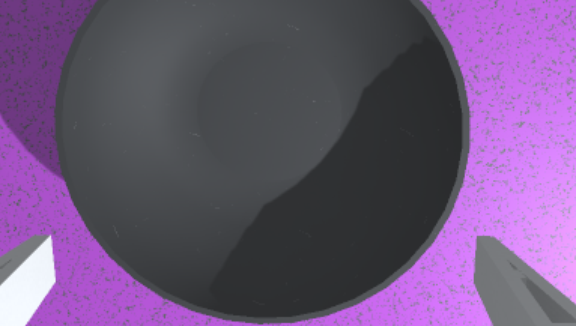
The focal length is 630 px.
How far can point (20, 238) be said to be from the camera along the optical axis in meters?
0.320

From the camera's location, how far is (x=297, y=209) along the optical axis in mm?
300

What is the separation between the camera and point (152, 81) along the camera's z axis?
27.9 cm

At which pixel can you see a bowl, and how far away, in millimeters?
(262, 125), 290 millimeters

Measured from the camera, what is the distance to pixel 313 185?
29.8 cm

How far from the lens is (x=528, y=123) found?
288mm
